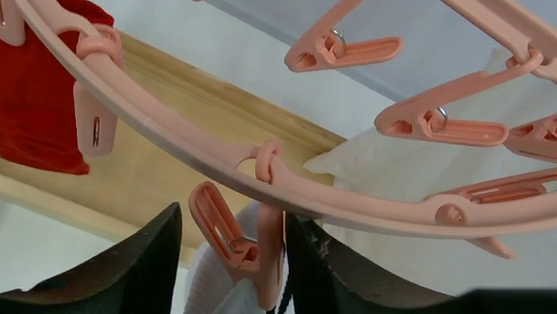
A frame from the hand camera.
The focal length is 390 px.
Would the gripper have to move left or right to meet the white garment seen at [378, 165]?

From what I can see, right.

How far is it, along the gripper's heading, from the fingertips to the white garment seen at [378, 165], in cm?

Roughly 20.9cm ahead of the tips.

